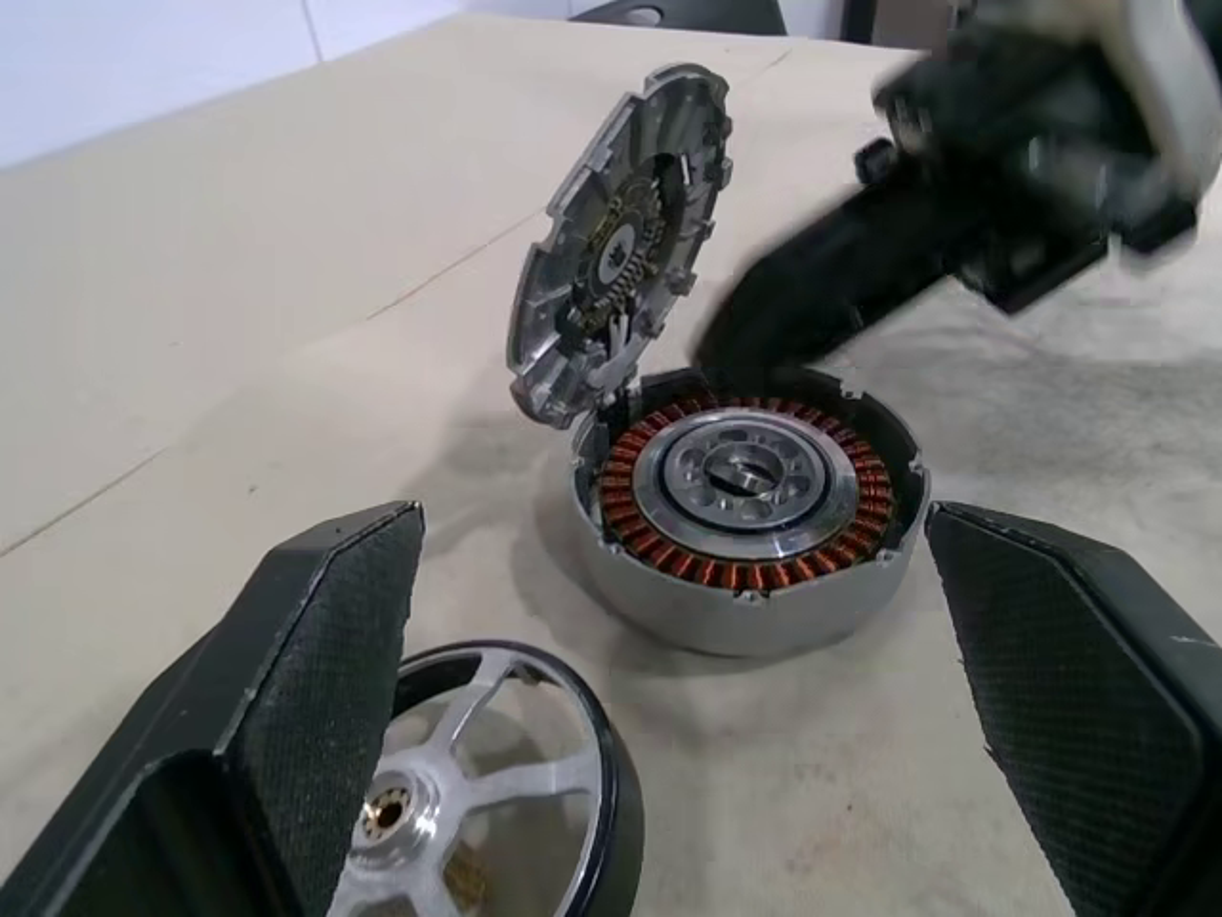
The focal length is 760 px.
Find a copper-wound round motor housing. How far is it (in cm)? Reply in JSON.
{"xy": [787, 587], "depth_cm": 16.1}
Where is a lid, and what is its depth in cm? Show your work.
Position in the image: (600, 285)
Edges: (545, 422), (696, 65)
Apparent size = sqrt((696 - 545)**2 + (422 - 65)**2) = 388 px
Physical size ~ 8.2 cm
Distance from the camera = focal length * physical size / apparent size = 760 * 8.2 / 388 = 16.1 cm
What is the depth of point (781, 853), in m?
0.139
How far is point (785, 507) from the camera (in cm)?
18.4
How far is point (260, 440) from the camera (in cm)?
24.7
